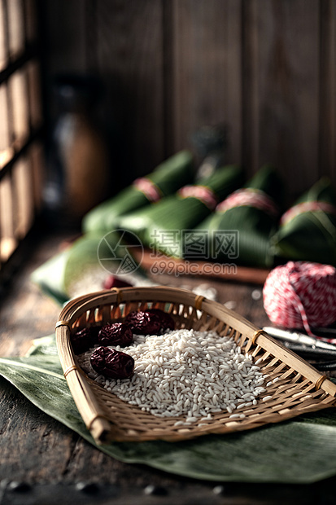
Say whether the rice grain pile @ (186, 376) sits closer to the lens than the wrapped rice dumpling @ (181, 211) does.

yes

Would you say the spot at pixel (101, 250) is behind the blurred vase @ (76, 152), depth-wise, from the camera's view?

no

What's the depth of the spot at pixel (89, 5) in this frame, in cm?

118.7 cm

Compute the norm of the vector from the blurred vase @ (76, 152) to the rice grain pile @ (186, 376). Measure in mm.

504 mm

